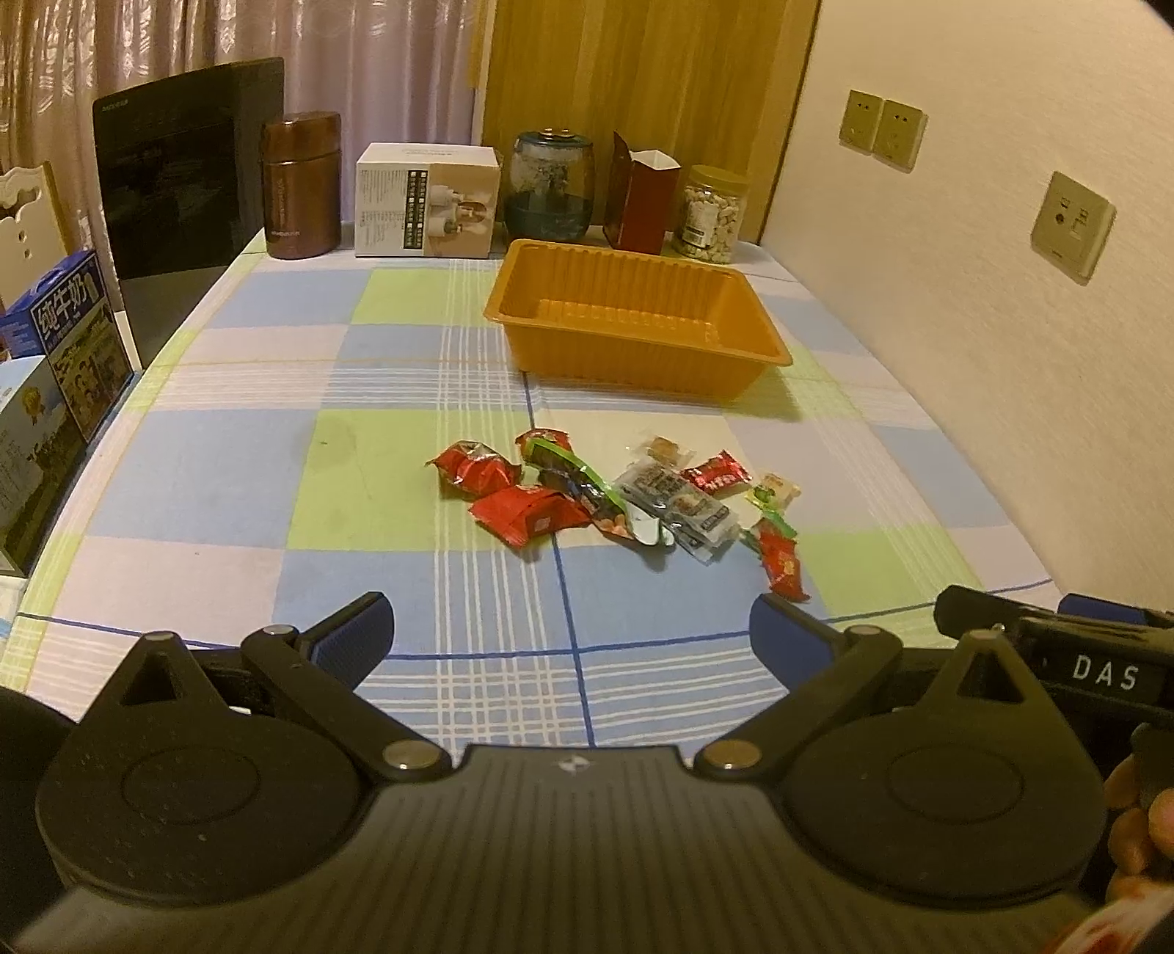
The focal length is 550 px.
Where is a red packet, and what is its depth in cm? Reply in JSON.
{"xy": [519, 514], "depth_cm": 34.2}
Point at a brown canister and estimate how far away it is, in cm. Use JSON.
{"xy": [303, 144], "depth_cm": 55.2}
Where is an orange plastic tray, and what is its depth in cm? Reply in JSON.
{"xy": [552, 296], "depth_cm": 62.2}
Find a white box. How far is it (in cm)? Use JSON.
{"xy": [422, 197], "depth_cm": 62.6}
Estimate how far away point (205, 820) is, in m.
0.040
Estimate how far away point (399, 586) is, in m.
0.317
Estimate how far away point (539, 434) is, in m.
0.424
